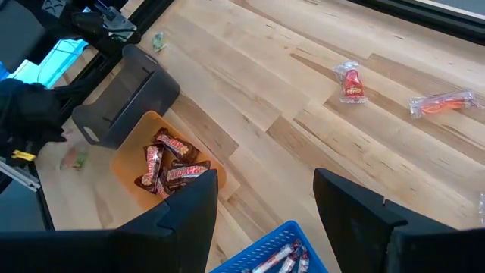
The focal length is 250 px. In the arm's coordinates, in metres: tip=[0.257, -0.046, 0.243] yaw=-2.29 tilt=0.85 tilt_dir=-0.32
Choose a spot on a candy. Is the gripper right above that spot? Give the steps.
Candy: at (345, 70)
Going straight down, the gripper lands at: (334, 221)
Error right in the image ≈ 0.049 m
Error up in the image ≈ 0.225 m
Image right, in the arm's axes = (cos(yaw), sin(yaw)) = (cos(-2.29), sin(-2.29)) = (-0.659, -0.752)
Image up, in the arm's axes = (-sin(yaw), cos(yaw)) = (0.752, -0.659)
Move = error right · image right + error up · image up = 0.049 · (-0.659, -0.752) + 0.225 · (0.752, -0.659) = (0.137, -0.185) m
Target = tip + move = (0.257, -0.046) + (0.137, -0.185) = (0.394, -0.231) m
Length of the move = √(0.137² + (-0.185)²) = 0.230 m
Lined up (within 0.02 m)? 0.230 ≥ 0.02, so no
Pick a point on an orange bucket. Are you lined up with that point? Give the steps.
Orange bucket: at (129, 160)
Going straight down, the gripper lands at: (334, 221)
Error right in the image ≈ -0.334 m
Error up in the image ≈ 0.111 m
Image right, in the arm's axes = (cos(yaw), sin(yaw)) = (cos(-2.29), sin(-2.29)) = (-0.659, -0.752)
Image up, in the arm's axes = (-sin(yaw), cos(yaw)) = (0.752, -0.659)
Move = error right · image right + error up · image up = -0.334 · (-0.659, -0.752) + 0.111 · (0.752, -0.659) = (0.304, 0.178) m
Target = tip + move = (0.257, -0.046) + (0.304, 0.178) = (0.561, 0.132) m
Length of the move = √(0.304² + 0.178²) = 0.352 m
Lined up (within 0.02 m)? 0.352 ≥ 0.02, so no
